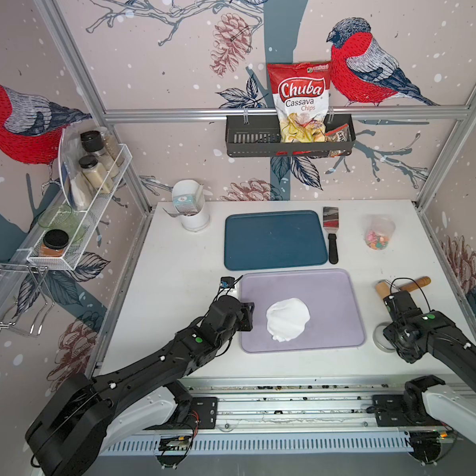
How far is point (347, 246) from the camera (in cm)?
108.7
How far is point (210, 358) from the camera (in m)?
0.631
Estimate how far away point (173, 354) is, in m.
0.562
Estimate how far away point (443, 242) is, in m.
1.131
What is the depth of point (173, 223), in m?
1.177
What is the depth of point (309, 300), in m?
0.946
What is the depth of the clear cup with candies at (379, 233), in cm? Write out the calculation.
Actual size: about 12.5 cm
Edges: (373, 249), (385, 217)
Apparent size = sqrt((385 - 373)^2 + (249 - 217)^2) = 34 px
Focal length: about 290 px
Depth = focal length * actual size / apparent size = 290 * 12.5 / 34 = 106.6 cm
